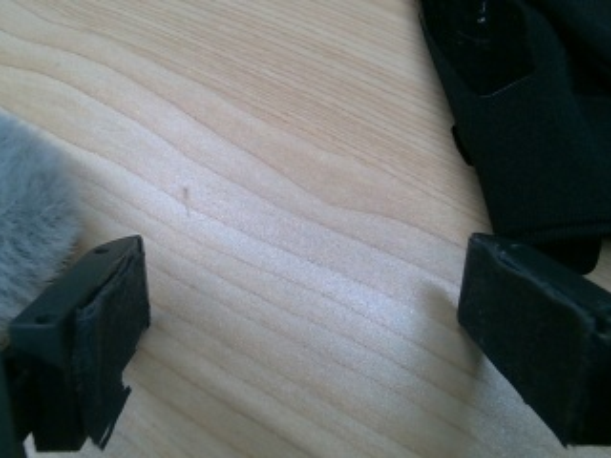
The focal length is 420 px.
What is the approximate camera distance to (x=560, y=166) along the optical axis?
0.362 ft

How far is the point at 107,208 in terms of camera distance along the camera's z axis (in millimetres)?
114

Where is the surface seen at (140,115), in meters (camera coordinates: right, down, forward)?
(-0.054, -0.037, 0.132)

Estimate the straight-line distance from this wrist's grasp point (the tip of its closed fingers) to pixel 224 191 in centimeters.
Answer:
2.9

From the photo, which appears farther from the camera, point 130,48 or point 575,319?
point 130,48

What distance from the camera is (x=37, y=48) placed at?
144 millimetres

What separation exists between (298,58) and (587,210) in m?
0.102

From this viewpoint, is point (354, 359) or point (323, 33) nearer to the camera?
point (354, 359)

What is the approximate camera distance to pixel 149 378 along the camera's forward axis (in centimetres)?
9.4

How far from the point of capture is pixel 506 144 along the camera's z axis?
11.8 cm

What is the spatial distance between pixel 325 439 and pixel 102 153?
10.2cm

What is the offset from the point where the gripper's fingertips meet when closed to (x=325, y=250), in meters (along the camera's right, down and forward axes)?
(0.007, 0.000, 0.001)

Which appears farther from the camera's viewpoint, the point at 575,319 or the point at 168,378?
the point at 168,378

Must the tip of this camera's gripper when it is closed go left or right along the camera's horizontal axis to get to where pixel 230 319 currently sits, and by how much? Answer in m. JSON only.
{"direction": "left", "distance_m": 0.018}

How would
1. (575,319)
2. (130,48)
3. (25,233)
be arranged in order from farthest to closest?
1. (130,48)
2. (25,233)
3. (575,319)

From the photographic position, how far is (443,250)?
0.384ft

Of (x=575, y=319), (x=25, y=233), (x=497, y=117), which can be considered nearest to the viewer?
(x=575, y=319)

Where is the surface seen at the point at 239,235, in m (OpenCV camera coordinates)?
(-0.018, 0.002, 0.114)

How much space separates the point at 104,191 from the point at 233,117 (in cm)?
4.7

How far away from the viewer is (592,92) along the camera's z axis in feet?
0.422

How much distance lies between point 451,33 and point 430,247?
77 millimetres

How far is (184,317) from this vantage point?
101 millimetres

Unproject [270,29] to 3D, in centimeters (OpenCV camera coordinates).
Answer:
(-1.4, -7.7, 15.8)

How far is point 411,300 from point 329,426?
0.122 ft

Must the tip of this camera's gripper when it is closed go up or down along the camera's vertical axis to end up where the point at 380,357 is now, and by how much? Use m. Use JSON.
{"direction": "down", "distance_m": 0.024}

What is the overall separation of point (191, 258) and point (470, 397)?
76 millimetres

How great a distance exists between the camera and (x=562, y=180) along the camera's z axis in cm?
10.9
